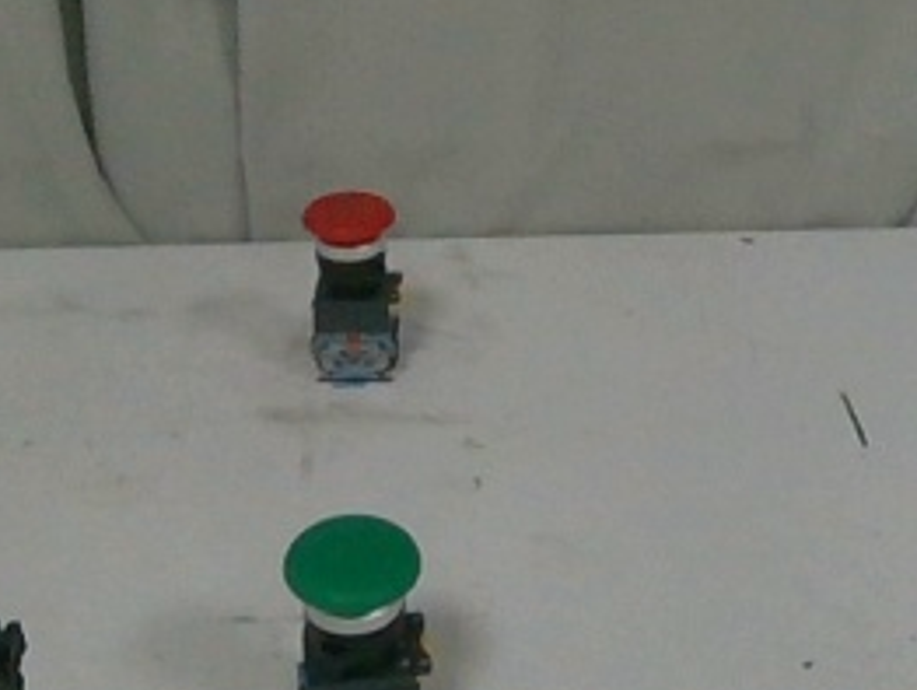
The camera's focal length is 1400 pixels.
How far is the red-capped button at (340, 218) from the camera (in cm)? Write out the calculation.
Physical size ~ 3.7 cm
Edges: (302, 218), (393, 218)
Size in the image = 393 - 302 = 91 px
Depth = focal length * physical size / size in the image = 1400 * 3.7 / 91 = 56.9 cm
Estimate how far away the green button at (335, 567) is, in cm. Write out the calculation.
Physical size ~ 3.6 cm
Edges: (285, 567), (418, 567)
Size in the image = 418 - 285 = 133 px
Depth = focal length * physical size / size in the image = 1400 * 3.6 / 133 = 37.9 cm
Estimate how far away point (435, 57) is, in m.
0.64
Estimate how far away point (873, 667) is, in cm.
44.9
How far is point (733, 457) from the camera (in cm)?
54.6
